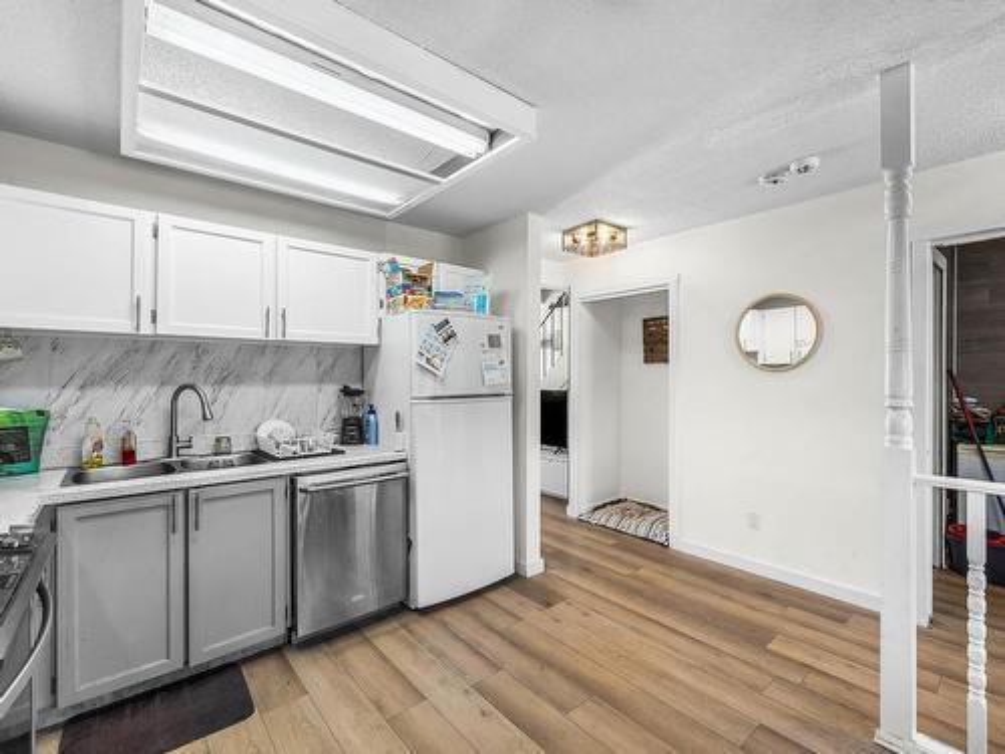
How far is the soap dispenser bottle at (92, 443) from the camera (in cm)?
222.5
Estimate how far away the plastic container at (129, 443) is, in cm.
231.6
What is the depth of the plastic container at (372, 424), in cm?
293.8
